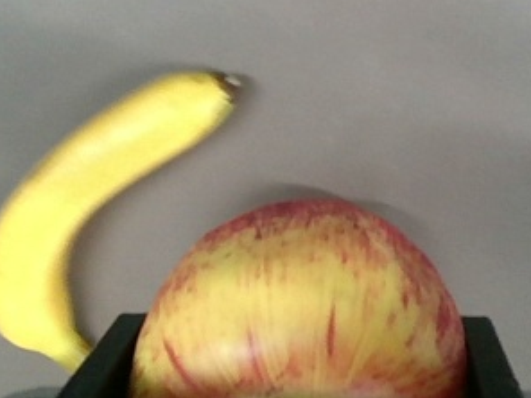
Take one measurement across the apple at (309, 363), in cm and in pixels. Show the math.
True span ≈ 6.3 cm
Edge pixels: (133, 363), (465, 363)
Span in the image = 465 - 133 = 332 px
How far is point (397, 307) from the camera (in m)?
0.12
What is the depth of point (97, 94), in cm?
36.5
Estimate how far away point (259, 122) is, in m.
0.37
